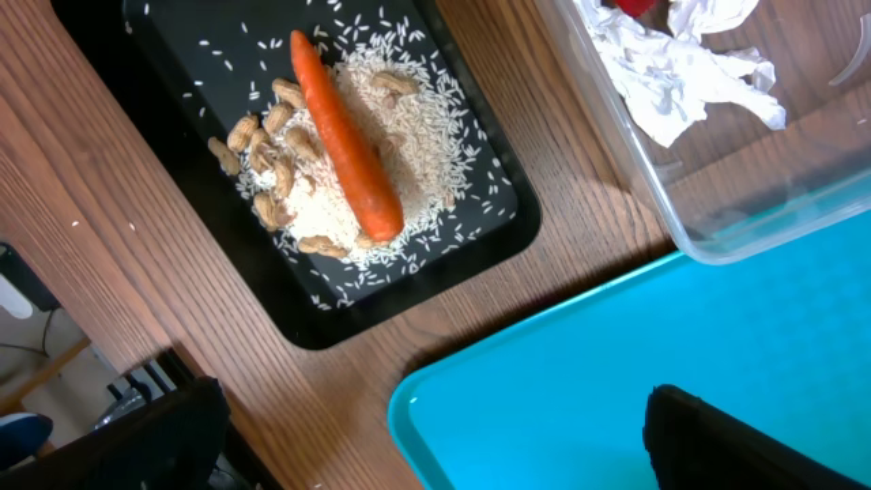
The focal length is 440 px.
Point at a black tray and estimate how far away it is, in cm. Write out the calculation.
Pixel: (140, 46)
Edge pixels: (177, 184), (451, 38)
Size in pixels = √((451 - 177)² + (184 - 38)²) = 310 px
Physical size ≈ 19.1 cm
Depth = focal length · physical size / size in pixels = 440 · 19.1 / 310 = 27.1 cm
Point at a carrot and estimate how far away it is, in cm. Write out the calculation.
Pixel: (364, 181)
Edge pixels: (291, 35), (393, 239)
Size in pixels = √((393 - 291)² + (239 - 35)²) = 228 px
Physical size ≈ 13.4 cm
Depth = focal length · physical size / size in pixels = 440 · 13.4 / 228 = 25.9 cm
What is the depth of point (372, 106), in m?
0.277
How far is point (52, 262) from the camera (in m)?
0.339
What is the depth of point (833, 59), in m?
0.254
